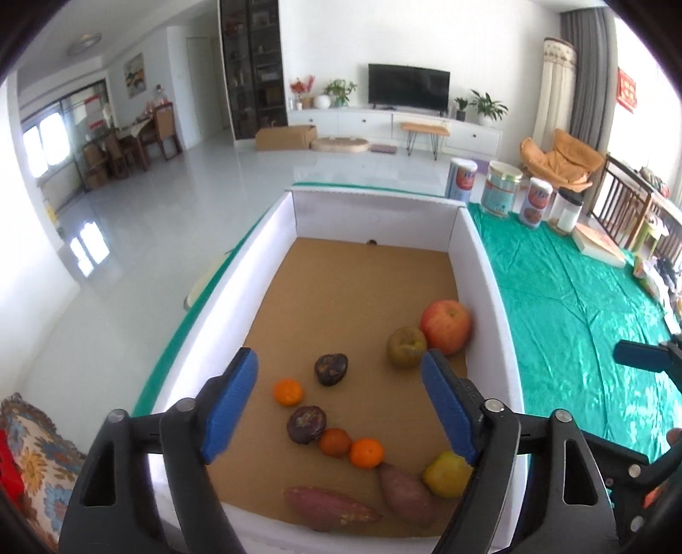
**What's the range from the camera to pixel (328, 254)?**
About 45 centimetres.

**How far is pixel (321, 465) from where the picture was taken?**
About 22 centimetres.

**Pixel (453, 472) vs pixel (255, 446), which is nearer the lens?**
Pixel (453, 472).

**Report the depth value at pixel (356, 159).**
About 230 centimetres.

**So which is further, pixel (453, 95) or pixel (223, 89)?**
Pixel (223, 89).

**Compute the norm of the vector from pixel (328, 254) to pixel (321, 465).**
About 33 centimetres.

